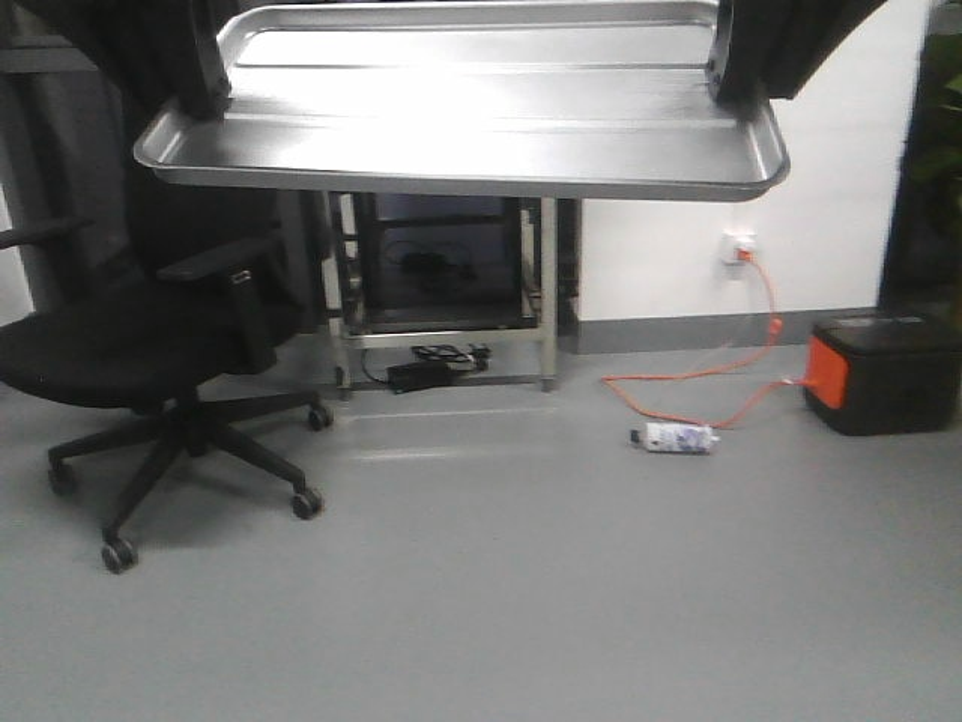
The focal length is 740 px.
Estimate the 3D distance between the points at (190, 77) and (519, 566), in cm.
126.2
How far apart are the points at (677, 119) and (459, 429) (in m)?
1.655
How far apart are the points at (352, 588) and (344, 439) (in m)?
0.545
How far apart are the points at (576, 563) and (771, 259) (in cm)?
129.0
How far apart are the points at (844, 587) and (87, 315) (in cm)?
161.7
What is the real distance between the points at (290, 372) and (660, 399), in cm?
109.4
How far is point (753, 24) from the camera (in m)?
0.275
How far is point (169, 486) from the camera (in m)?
1.693
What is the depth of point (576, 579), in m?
1.383
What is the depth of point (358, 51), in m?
0.343
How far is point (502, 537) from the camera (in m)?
1.506
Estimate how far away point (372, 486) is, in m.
1.692
